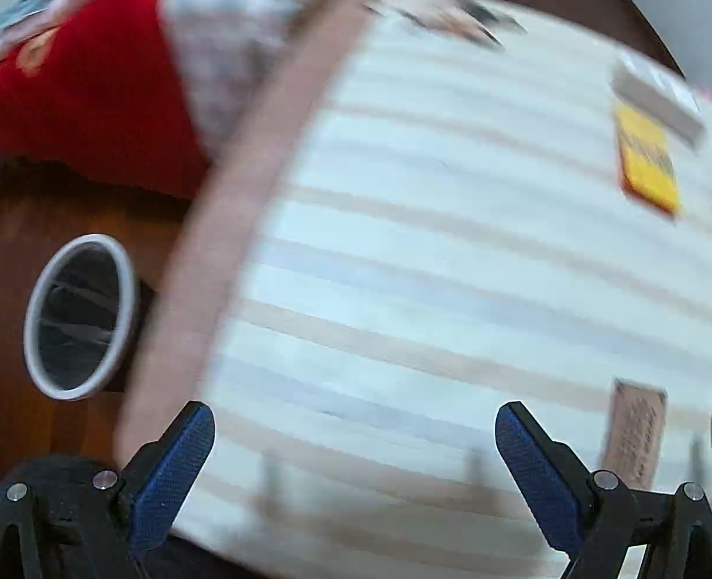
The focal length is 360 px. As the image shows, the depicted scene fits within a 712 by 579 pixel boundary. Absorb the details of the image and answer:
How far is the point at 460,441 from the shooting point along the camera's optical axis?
0.169 m

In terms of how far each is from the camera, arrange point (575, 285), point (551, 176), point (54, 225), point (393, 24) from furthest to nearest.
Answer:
point (54, 225), point (393, 24), point (551, 176), point (575, 285)

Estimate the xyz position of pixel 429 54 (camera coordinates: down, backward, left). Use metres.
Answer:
(-0.212, -0.270, -0.067)

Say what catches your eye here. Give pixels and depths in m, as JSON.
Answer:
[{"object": "yellow packet", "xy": [646, 162], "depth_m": 0.207}, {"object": "table", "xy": [467, 285], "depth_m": 0.196}, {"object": "white-rimmed trash bin", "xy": [77, 314], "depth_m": 0.499}, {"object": "red blanket", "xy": [75, 103], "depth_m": 0.430}, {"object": "brown flat packet", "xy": [633, 428], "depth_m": 0.158}]

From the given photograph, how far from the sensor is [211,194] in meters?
0.233

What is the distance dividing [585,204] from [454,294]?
12.4 centimetres

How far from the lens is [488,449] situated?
166mm

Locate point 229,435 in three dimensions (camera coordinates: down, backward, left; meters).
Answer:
(0.080, -0.178, 0.070)

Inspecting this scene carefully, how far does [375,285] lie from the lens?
20.0 centimetres

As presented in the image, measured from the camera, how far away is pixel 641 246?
0.642ft

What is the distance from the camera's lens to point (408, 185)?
22.1 cm

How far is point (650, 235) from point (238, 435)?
30.9cm

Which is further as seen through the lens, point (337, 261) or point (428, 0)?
point (428, 0)

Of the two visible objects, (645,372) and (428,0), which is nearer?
(645,372)

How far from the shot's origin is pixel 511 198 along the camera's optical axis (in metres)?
0.213

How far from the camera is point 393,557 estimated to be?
15.0 centimetres

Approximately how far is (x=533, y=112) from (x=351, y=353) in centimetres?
23.6

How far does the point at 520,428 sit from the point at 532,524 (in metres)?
0.114
